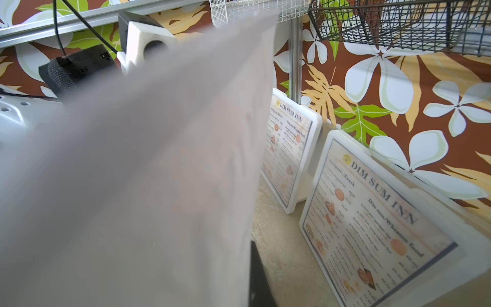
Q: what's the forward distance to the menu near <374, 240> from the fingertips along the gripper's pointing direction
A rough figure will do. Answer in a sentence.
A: The axial distance from the jaws to the menu near <374, 240> is 70 mm.
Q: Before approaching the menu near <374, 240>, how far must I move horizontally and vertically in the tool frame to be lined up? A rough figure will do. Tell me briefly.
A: It's 144 mm right and 80 mm down.
